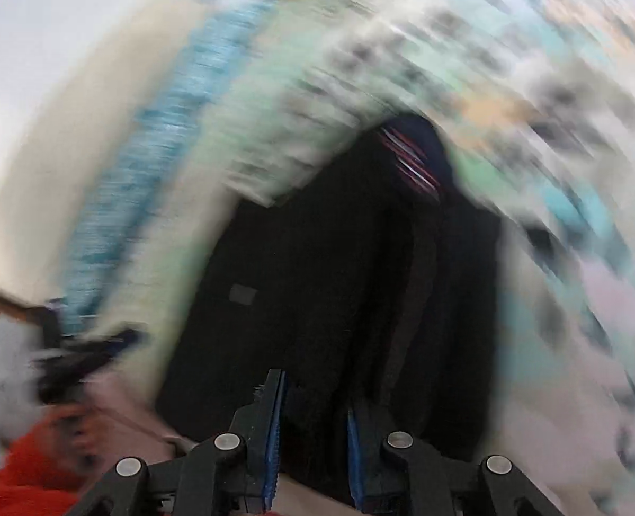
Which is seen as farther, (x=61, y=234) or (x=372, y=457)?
(x=61, y=234)

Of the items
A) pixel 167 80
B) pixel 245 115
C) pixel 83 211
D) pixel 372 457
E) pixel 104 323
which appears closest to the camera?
pixel 372 457

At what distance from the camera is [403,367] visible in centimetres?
15.6

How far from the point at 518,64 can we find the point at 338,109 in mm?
220

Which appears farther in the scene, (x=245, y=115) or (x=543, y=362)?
(x=245, y=115)

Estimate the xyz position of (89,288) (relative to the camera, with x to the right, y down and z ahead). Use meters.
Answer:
(-0.634, 0.067, 0.742)

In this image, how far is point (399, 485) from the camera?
61mm

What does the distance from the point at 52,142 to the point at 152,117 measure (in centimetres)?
41.4

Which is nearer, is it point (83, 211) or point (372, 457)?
point (372, 457)

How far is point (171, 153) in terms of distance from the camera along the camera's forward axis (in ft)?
2.653

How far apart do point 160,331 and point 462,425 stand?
1.325 feet

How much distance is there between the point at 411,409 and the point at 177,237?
0.488 m

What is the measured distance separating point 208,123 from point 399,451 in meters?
0.800

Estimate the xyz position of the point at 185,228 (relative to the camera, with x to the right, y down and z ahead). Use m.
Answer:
(-0.219, -0.053, 0.511)

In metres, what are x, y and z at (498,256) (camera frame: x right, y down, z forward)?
(0.103, -0.003, 0.166)

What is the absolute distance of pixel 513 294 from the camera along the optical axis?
0.496 feet

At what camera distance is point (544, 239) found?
151mm

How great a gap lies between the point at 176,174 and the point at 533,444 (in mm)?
786

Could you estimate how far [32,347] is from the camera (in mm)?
253

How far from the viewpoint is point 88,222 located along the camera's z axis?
30.30 inches

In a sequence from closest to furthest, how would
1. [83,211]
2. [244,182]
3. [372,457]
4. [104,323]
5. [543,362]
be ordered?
[372,457], [543,362], [244,182], [104,323], [83,211]

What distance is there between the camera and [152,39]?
107.6cm

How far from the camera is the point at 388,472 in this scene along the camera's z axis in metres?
0.066
